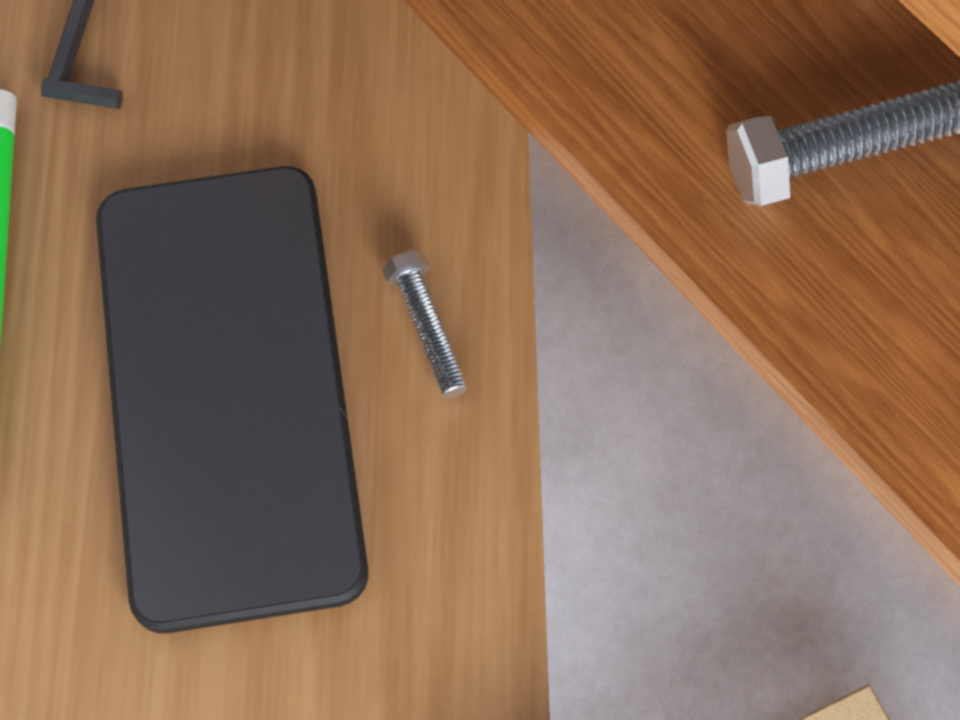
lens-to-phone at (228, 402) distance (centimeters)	53.8
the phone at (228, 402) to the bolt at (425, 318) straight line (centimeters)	6.4
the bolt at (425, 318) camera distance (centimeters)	54.6
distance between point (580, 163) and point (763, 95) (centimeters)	6.3
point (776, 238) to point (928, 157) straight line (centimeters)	5.6
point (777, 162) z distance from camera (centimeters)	53.2
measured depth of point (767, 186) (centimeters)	53.6
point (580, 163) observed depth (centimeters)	56.0
